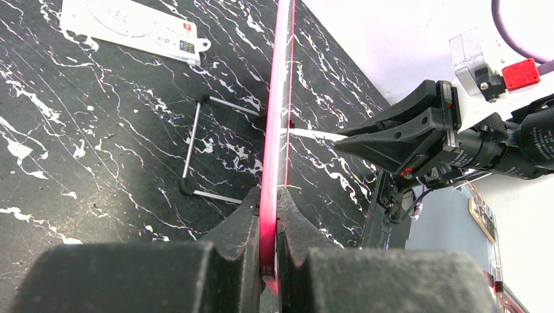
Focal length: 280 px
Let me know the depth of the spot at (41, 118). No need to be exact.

approximately 11 inches

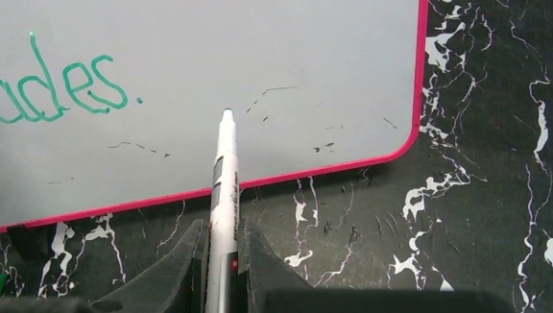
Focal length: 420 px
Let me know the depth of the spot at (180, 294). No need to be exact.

approximately 3 inches

